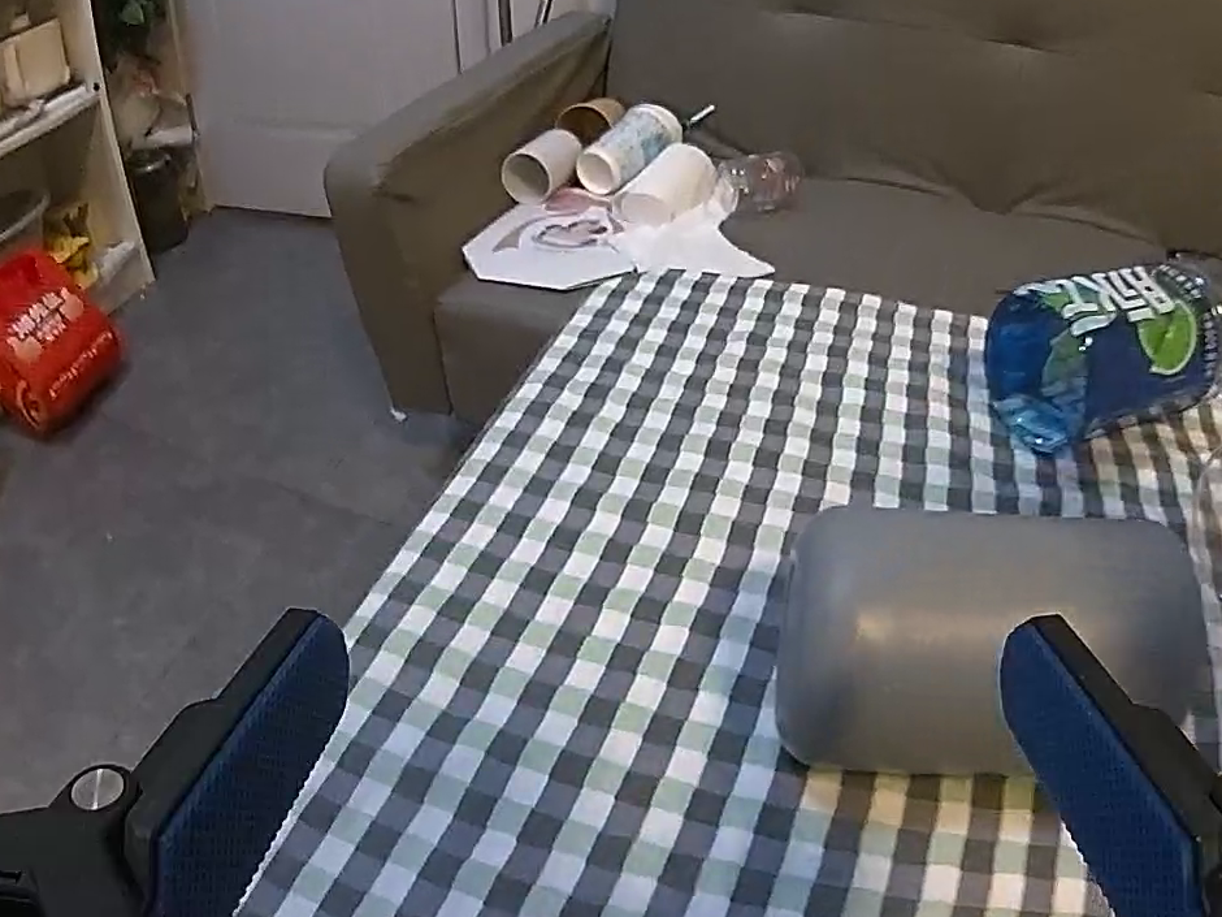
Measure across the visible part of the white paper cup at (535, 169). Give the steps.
True size: about 10.9 cm
Edge pixels: (507, 190), (577, 140)
Size in the image = sqrt((577 - 507)^2 + (190 - 140)^2) = 86 px
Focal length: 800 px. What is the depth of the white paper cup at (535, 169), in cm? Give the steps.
Depth = focal length * true size / size in the image = 800 * 10.9 / 86 = 101.4 cm
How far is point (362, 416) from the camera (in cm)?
110.7
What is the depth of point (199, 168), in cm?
166.1
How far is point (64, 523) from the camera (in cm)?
89.9
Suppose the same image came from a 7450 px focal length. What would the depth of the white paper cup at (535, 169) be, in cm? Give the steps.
Depth = focal length * true size / size in the image = 7450 * 10.9 / 86 = 944.2 cm
